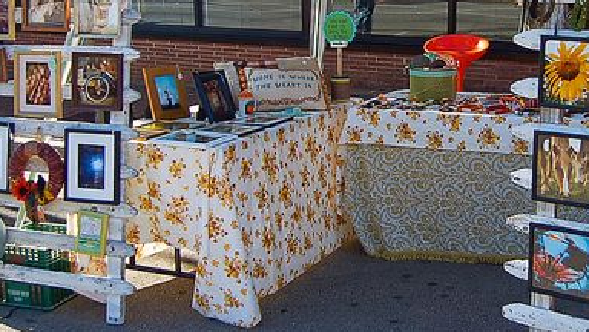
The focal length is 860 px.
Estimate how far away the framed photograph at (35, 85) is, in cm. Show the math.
Edge pixels: (38, 51), (38, 117)
Real size ≈ 34.7 cm
Apparent size = 117 - 51 = 66 px
Depth = focal length × real size / apparent size = 860 × 34.7 / 66 = 452.2 cm
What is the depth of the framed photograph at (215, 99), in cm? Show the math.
Edge pixels: (215, 69), (215, 123)
Real size ≈ 32.1 cm
Apparent size = 123 - 69 = 54 px
Depth = focal length × real size / apparent size = 860 × 32.1 / 54 = 511.2 cm
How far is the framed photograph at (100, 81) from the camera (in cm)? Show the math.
Edge pixels: (96, 51), (96, 109)
Real size ≈ 29.7 cm
Apparent size = 109 - 51 = 58 px
Depth = focal length × real size / apparent size = 860 × 29.7 / 58 = 440.4 cm
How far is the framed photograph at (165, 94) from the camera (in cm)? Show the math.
Edge pixels: (161, 66), (170, 120)
Real size ≈ 33.2 cm
Apparent size = √((170 - 161)² + (120 - 66)²) = 55 px
Depth = focal length × real size / apparent size = 860 × 33.2 / 55 = 519.1 cm
